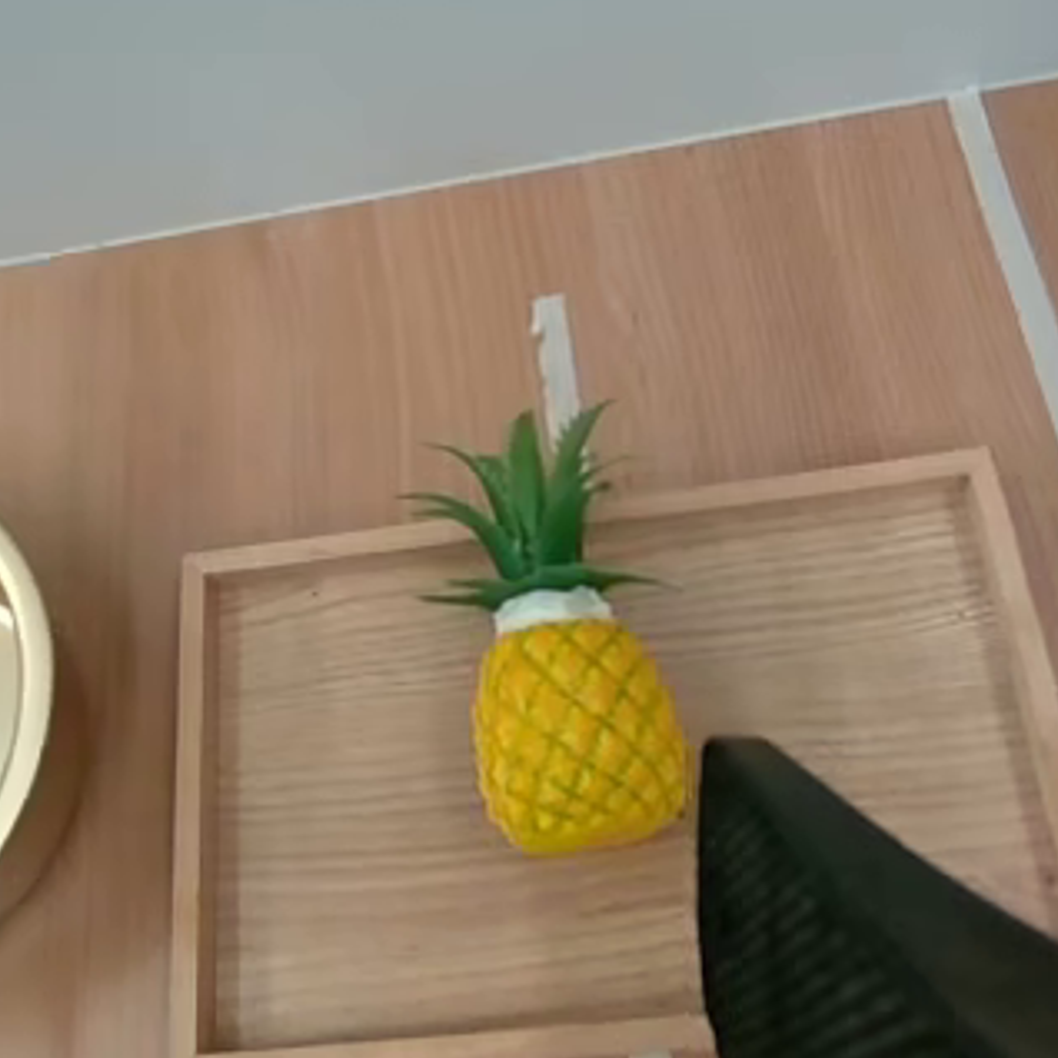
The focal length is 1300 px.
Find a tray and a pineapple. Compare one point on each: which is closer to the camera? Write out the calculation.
Tray: pixel (843, 617), depth ≈ 39.5 cm
Pineapple: pixel (583, 756), depth ≈ 33.6 cm
Comparison: 33.6 < 39.5
Closer to the camera: pineapple
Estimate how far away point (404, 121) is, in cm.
46.2
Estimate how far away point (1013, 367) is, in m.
0.427
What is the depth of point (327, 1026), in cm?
37.1
